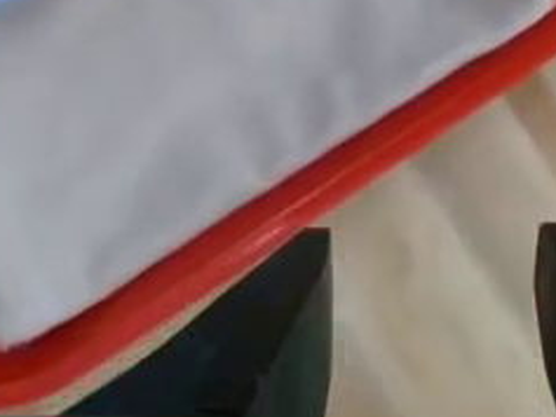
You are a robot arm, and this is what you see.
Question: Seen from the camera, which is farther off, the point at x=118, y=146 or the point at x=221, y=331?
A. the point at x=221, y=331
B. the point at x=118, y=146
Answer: B

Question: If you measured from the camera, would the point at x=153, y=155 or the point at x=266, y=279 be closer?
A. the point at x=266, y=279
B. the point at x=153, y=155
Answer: A

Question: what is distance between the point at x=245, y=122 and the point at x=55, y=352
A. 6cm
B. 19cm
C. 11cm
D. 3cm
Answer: C

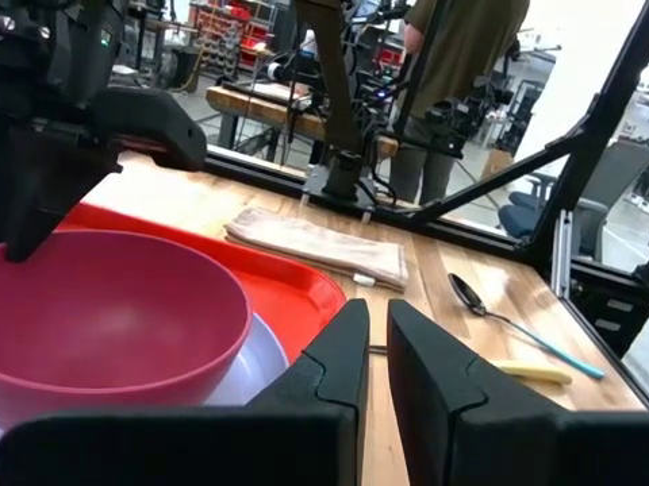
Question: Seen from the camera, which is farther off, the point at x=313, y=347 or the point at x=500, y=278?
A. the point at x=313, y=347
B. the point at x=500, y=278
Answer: B

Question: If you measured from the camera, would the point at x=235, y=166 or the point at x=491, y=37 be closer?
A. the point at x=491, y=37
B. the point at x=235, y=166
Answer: B

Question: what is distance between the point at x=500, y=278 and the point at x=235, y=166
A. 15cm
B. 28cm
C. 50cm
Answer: C

